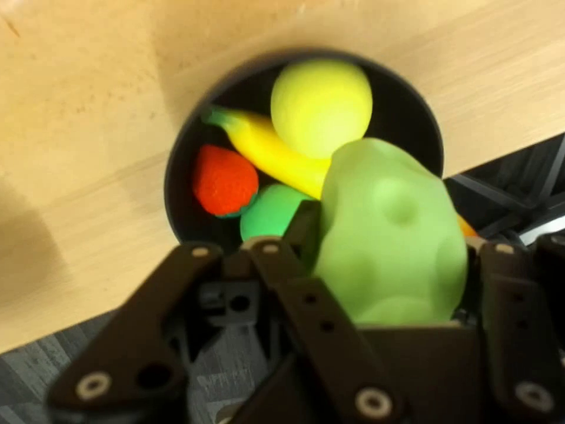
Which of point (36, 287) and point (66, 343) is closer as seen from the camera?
point (36, 287)

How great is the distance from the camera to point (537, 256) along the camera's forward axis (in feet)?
0.417

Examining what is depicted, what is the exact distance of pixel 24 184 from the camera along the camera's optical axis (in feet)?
1.030

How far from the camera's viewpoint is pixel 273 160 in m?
0.290

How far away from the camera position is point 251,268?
0.126 metres

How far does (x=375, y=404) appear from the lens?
72 millimetres

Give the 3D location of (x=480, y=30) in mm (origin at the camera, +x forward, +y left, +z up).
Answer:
(286, -132, 121)

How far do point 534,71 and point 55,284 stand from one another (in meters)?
0.415

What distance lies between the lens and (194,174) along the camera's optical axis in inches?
11.97

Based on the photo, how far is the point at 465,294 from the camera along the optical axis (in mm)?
134

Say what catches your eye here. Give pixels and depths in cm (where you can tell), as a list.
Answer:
- green ball [275,212]: 29.7 cm
- yellow ball [322,106]
- strawberry [225,179]: 30.1 cm
- dimpled fruit [392,235]: 13.4 cm

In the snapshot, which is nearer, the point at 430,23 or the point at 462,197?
the point at 430,23

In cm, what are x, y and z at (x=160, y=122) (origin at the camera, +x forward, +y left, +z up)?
(30.0, 8.5, 6.3)

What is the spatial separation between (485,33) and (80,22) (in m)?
0.262

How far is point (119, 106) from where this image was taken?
0.949ft

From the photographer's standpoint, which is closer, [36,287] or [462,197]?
[36,287]

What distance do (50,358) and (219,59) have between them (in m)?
1.672

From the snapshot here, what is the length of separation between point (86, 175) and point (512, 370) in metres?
0.307
